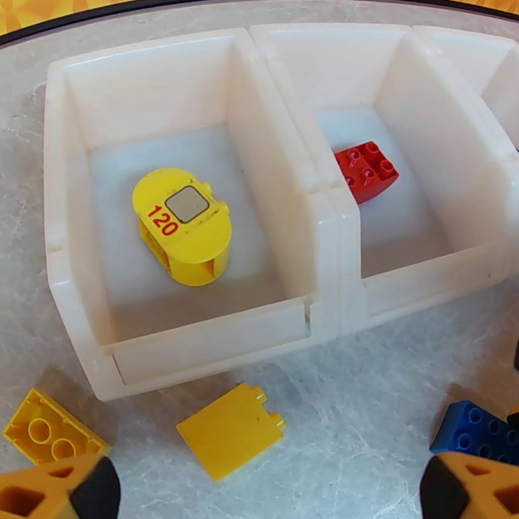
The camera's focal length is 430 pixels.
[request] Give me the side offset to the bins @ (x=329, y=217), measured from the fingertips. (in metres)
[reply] Probably 0.039 m to the right.
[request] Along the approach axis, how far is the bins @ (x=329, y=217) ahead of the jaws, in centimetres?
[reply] Looks like 10.5 cm.
